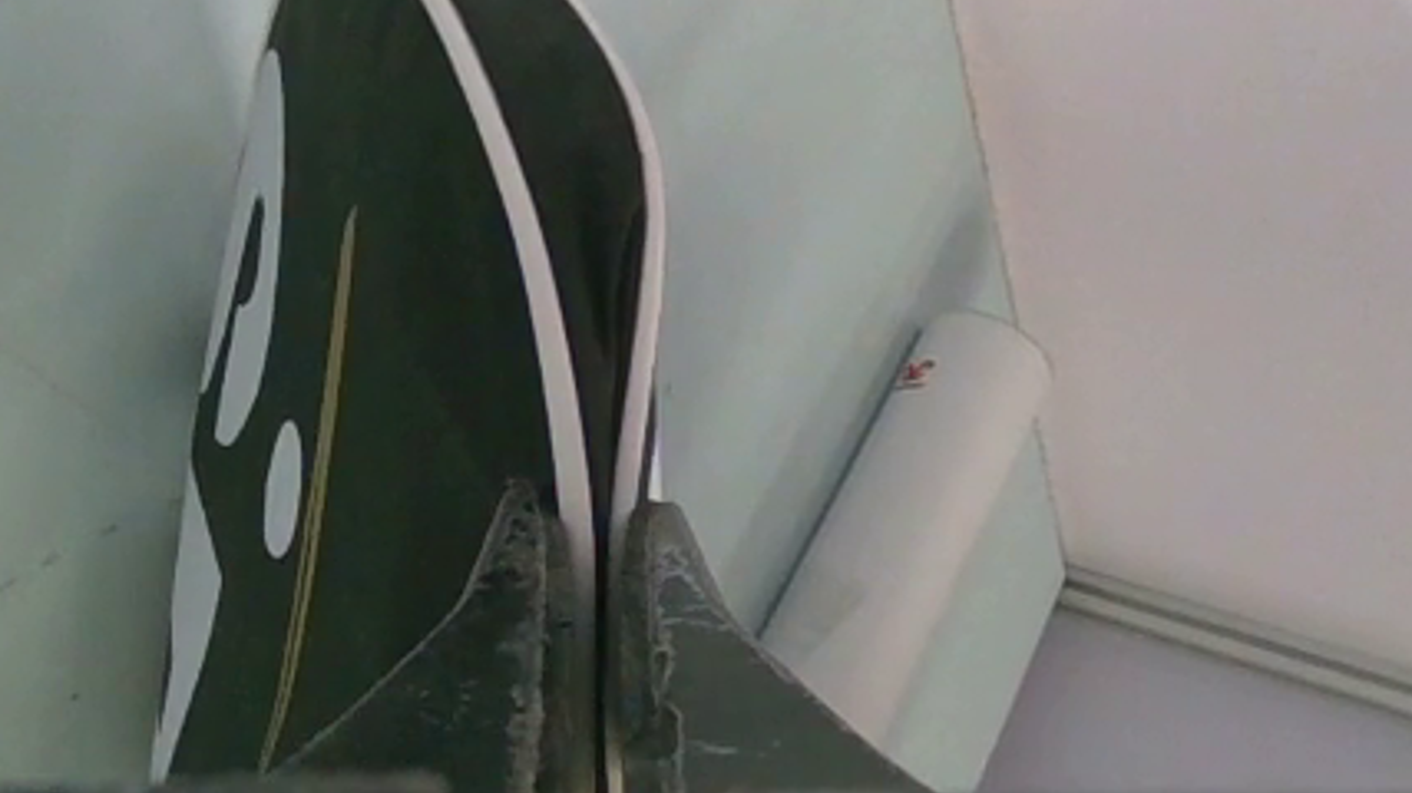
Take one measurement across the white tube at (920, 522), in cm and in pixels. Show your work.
True size: about 6.0 cm
Opposite edges: (845, 485), (969, 547)
Apparent size = sqrt((969 - 845)^2 + (547 - 485)^2) = 139 px
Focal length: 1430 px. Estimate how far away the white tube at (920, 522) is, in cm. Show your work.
Depth = focal length * true size / apparent size = 1430 * 6.0 / 139 = 61.7 cm
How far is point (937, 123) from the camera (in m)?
0.654
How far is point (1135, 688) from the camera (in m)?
1.049
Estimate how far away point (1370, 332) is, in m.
0.713
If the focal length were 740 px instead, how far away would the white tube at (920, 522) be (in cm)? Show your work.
Depth = focal length * true size / apparent size = 740 * 6.0 / 139 = 31.9 cm
